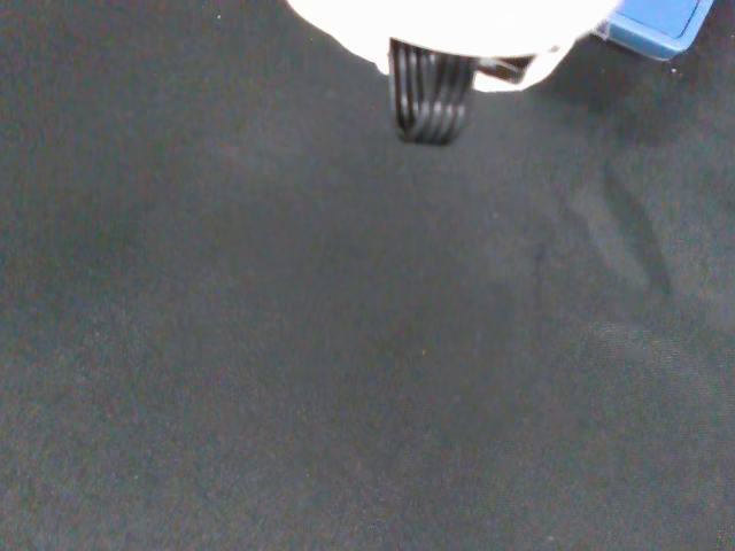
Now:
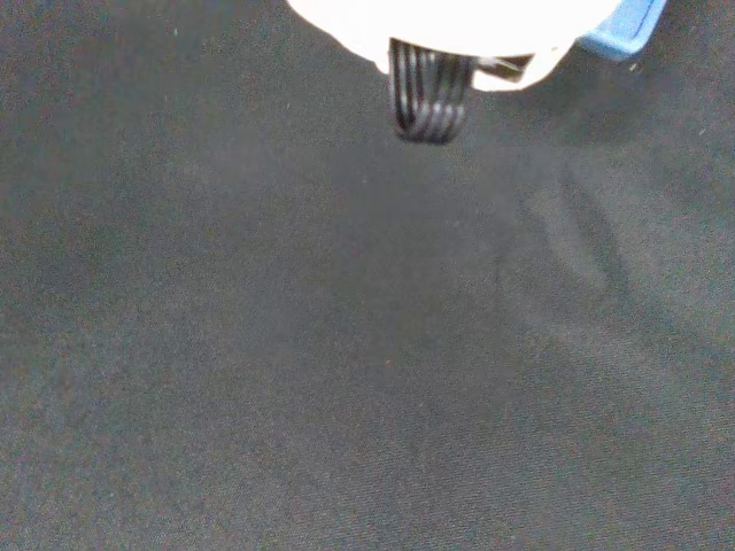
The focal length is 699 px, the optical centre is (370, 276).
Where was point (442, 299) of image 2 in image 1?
[480, 291]
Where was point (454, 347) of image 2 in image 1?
[491, 340]
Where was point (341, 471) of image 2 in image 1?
[373, 462]
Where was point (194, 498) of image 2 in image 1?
[221, 484]
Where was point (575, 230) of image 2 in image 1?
[617, 227]
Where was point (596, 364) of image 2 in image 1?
[637, 364]
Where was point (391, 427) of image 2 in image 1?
[425, 420]
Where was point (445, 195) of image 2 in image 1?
[485, 188]
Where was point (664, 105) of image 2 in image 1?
[705, 108]
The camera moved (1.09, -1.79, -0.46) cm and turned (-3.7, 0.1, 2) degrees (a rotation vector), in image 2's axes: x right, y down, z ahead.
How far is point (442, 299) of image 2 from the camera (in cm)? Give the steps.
In image 1: (480, 291)
Lens distortion: small
With the camera's turn undone = (480, 291) rotated by (3.7, -0.1, -2) degrees = (479, 242)
Shift in y = 242 - 299 = -57 px
Pixels from centre = 242 - 276 = -34 px
Depth = (focal length × move down - pixels from centre × move ahead) / shift = (699 × (-1.79) - (-34) × (-0.46)) / (-57) = (-1251.21 - 15.64) / (-57) = -1266.85 / (-57) = 22.2 cm
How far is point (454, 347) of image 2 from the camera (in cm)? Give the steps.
In image 1: (491, 340)
Lens distortion: small
With the camera's turn undone = (491, 340) rotated by (3.7, -0.1, -2) degrees = (491, 290)
Shift in y = 290 - 347 = -57 px
Pixels from centre = 290 - 276 = 14 px
Depth = (focal length × move down - pixels from centre × move ahead) / shift = (699 × (-1.79) - 14 × (-0.46)) / (-57) = (-1251.21 - (-6.44)) / (-57) = -1244.77 / (-57) = 21.8 cm
